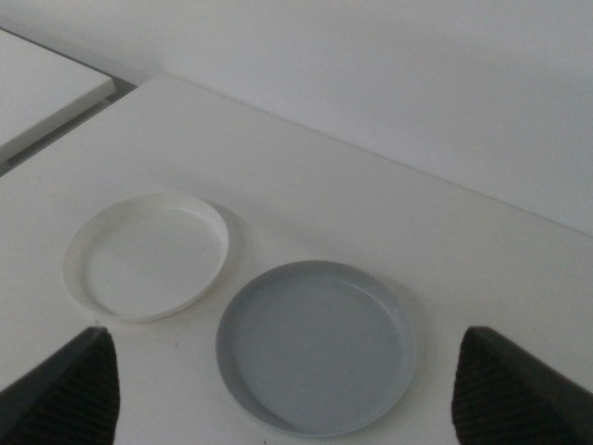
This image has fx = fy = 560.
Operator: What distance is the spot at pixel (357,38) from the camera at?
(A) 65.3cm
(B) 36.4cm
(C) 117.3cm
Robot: A
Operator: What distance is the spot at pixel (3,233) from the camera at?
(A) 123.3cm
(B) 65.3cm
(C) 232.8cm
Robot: B
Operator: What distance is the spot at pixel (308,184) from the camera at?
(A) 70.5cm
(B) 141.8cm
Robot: A
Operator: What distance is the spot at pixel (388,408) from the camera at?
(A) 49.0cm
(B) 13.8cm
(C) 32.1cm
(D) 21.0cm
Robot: A
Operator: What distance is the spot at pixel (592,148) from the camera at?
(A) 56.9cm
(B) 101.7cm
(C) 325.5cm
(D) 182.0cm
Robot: A
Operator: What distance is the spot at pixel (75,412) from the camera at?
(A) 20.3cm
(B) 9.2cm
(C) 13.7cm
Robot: B
